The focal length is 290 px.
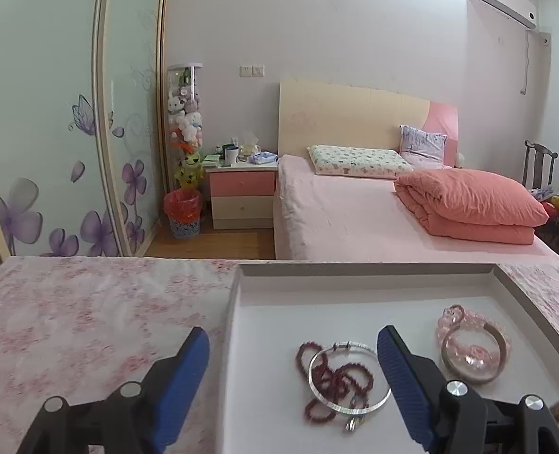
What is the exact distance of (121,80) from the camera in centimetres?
130.6

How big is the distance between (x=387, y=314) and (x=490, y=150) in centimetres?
283.6

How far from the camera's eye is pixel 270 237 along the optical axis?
6.385 ft

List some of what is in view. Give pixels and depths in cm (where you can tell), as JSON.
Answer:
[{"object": "dark red bead string", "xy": [332, 382]}, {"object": "nightstand", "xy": [241, 191], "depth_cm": 192.1}, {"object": "bed", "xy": [389, 224], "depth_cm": 119.2}, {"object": "pink bead bracelet", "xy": [459, 323]}, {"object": "white tray", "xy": [248, 422], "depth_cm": 16.6}, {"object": "grey cuff", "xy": [473, 356], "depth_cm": 20.1}]

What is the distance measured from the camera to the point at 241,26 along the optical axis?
1.751 m

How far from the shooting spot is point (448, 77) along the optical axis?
1.916 m

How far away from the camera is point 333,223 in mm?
1170

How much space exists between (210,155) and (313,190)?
2.928 feet

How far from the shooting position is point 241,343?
0.235 m

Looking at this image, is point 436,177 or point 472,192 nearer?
point 472,192

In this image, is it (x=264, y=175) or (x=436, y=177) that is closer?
(x=436, y=177)

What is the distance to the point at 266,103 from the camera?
202.4 centimetres

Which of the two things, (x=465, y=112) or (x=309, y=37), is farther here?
(x=465, y=112)

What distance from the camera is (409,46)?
5.975 ft

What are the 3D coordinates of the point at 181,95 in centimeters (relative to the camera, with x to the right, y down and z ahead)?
(-66.7, -90.6, 175.6)

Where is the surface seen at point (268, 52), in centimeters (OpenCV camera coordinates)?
(-9.6, -129.1, 185.4)

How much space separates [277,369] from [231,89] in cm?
211.8

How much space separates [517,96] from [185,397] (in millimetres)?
3314
